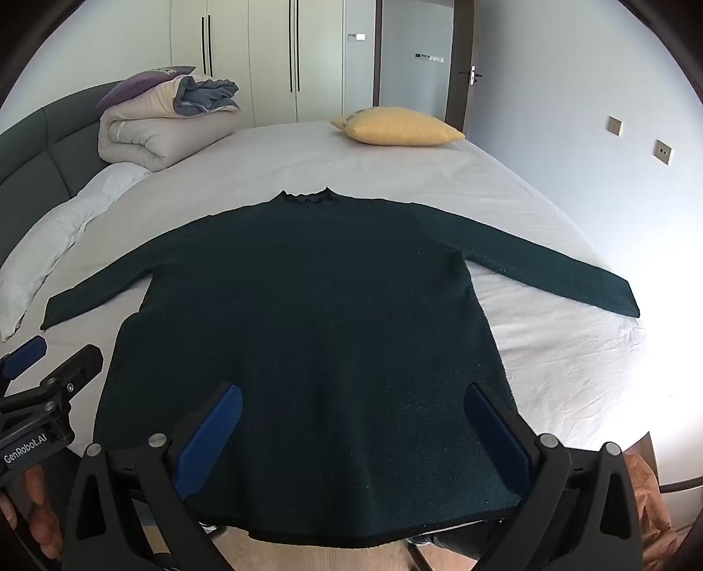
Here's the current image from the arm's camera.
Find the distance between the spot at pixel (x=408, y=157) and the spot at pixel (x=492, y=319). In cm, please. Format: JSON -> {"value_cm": 67.5}
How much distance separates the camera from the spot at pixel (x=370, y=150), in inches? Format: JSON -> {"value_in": 32.2}
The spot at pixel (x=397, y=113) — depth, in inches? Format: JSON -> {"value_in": 30.4}
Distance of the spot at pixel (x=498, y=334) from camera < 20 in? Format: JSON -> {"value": true}
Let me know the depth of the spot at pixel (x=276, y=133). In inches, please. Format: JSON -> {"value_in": 44.6}
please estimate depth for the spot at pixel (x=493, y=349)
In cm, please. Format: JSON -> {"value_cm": 25.0}
